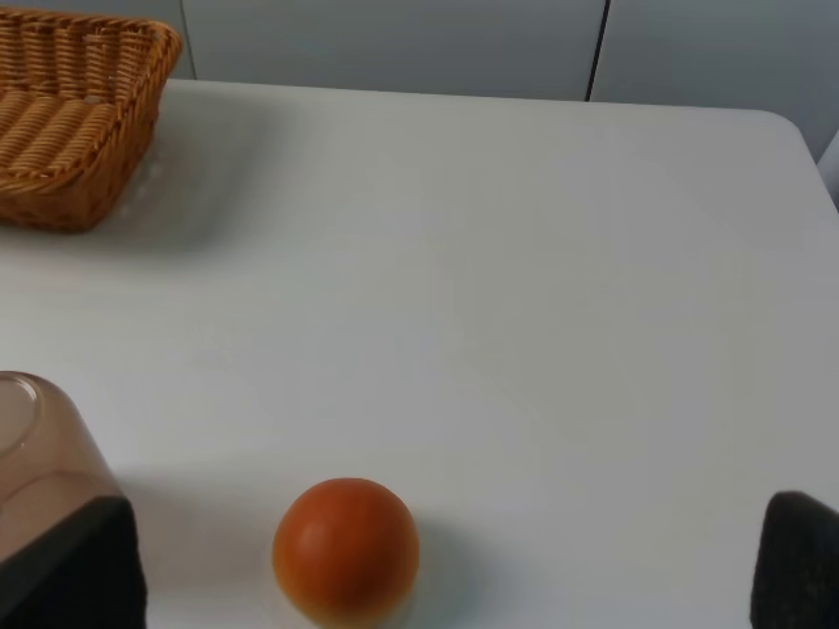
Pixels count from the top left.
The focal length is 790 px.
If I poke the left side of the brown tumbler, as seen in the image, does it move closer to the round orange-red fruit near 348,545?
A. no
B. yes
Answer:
B
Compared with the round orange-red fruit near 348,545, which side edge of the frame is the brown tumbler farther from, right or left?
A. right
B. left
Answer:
A
